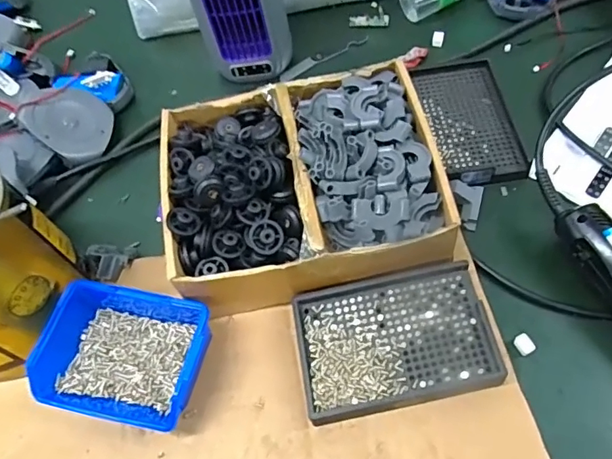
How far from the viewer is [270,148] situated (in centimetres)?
37.5

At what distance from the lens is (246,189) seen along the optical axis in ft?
1.18

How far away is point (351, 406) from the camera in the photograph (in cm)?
32.9

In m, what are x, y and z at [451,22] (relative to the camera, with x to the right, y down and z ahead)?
(0.162, -0.231, 0.540)

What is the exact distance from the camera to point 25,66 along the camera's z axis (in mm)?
528

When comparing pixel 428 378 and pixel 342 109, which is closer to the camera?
pixel 428 378

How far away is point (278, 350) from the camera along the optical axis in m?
0.38

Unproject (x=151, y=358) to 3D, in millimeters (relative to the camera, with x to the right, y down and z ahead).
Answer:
(-112, 94, 373)

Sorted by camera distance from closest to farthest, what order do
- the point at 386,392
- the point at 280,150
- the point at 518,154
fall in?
the point at 386,392
the point at 280,150
the point at 518,154

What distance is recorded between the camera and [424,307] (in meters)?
0.36

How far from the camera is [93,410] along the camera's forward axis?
1.195ft

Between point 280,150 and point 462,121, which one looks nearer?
point 280,150

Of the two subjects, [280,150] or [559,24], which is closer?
[280,150]

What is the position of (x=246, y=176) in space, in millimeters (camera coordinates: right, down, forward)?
(-42, -38, 365)

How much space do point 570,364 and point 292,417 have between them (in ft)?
0.66

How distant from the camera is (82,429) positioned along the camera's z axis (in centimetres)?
36.3

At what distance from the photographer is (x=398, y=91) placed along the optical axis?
394 millimetres

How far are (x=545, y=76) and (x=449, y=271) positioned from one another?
0.25 m

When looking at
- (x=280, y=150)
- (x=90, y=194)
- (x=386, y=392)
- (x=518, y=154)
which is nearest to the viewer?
(x=386, y=392)

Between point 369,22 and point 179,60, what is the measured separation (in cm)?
23.0

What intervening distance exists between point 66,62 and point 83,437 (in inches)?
16.08

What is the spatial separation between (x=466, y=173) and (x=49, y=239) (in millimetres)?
328

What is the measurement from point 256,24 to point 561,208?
0.32 metres
